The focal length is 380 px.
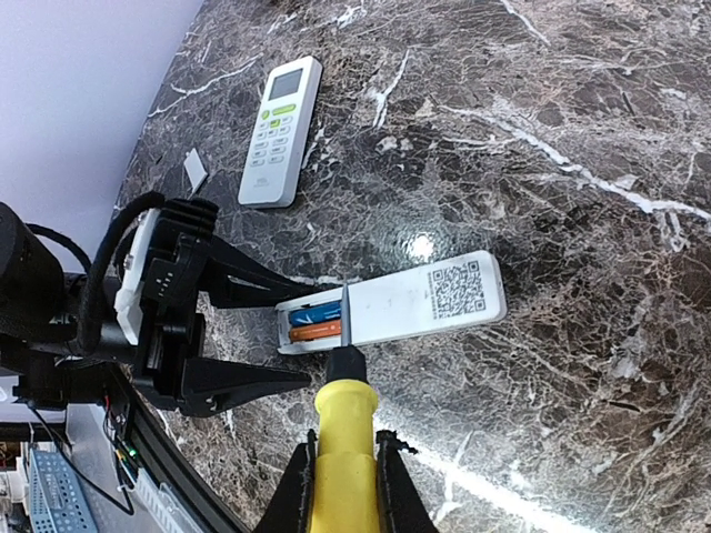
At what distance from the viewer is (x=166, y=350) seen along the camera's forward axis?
0.192m

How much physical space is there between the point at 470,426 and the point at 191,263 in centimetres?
16.3

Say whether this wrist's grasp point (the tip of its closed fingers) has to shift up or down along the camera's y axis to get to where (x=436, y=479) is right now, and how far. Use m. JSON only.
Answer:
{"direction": "down", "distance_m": 0.070}

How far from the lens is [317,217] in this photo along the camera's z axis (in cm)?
27.8

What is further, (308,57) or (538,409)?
(308,57)

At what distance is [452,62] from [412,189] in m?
0.099

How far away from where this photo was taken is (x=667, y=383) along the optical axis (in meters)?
0.133

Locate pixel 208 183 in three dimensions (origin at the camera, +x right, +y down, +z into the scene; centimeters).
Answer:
(-14.3, -8.8, 37.5)

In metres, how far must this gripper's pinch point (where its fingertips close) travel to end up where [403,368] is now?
0.130

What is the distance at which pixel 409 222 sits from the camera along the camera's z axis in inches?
9.17

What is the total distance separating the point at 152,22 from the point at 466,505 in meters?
0.768

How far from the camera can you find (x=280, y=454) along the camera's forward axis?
0.852 feet

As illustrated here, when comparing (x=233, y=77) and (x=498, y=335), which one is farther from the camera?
(x=233, y=77)

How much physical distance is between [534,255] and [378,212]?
0.105 meters

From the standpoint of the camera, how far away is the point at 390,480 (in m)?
0.073

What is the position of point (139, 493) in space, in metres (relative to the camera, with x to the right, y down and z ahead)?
(-0.260, 0.286, 0.374)

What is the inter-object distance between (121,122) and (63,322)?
500 mm

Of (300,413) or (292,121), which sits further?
(292,121)

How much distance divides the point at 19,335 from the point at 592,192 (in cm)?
32.2

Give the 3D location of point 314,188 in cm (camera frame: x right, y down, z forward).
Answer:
(-2.3, -6.0, 28.4)

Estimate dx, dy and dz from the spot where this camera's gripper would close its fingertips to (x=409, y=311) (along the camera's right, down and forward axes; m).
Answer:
(0.034, -0.028, 0.106)

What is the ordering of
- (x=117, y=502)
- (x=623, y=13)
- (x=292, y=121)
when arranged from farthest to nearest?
(x=117, y=502)
(x=292, y=121)
(x=623, y=13)

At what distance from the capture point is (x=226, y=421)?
0.300 m

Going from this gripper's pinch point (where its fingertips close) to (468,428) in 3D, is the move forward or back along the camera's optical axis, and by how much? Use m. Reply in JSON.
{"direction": "forward", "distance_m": 0.095}

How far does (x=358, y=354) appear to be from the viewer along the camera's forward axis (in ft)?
0.393

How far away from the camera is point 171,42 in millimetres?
545

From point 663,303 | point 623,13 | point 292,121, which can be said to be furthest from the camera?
point 292,121
